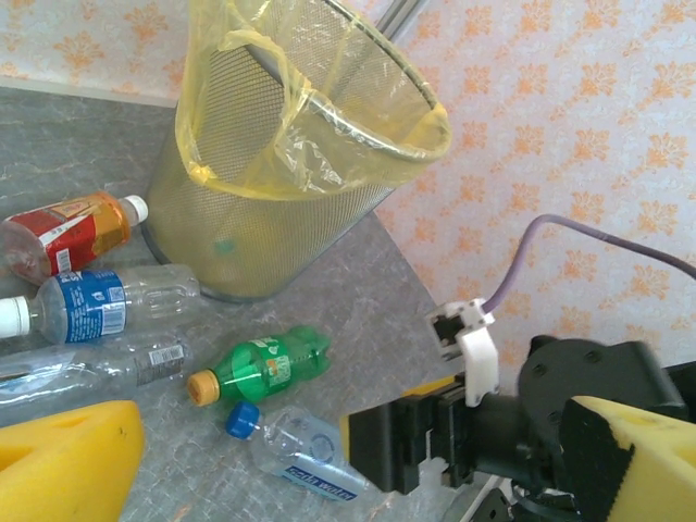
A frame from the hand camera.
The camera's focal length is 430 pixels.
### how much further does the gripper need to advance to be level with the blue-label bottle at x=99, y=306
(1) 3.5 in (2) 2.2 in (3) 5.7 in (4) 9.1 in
4

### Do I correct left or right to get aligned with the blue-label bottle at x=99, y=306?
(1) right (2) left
2

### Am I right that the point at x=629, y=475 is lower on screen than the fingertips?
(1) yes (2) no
1

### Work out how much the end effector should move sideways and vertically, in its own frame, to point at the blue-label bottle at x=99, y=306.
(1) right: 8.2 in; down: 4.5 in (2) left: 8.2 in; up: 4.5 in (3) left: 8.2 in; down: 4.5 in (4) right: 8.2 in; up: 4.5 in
3

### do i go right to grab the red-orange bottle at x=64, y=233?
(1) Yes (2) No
2

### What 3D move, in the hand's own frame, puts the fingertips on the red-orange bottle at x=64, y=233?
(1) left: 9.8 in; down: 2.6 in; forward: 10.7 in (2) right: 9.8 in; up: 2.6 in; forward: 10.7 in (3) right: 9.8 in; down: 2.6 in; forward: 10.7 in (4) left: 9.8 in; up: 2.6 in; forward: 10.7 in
1

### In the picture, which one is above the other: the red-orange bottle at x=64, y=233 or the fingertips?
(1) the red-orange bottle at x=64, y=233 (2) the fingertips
1

